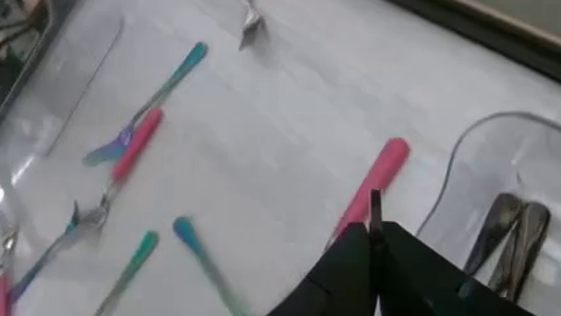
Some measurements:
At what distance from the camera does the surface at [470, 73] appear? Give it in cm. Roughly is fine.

34 cm from the camera.

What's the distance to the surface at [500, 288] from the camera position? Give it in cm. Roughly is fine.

28 cm or so.

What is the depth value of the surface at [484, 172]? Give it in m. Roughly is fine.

The camera is 0.31 m from the surface at [484, 172].

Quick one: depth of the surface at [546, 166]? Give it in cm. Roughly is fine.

The depth is 29 cm.

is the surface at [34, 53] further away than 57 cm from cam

Yes.

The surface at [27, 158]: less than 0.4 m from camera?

No.

